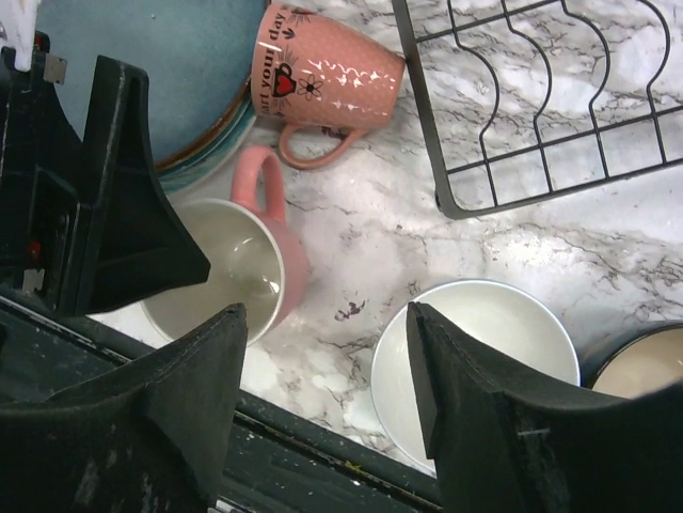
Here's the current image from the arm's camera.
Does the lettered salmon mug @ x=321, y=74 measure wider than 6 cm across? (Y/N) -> Y
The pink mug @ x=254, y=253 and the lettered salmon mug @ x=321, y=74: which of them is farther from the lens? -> The pink mug
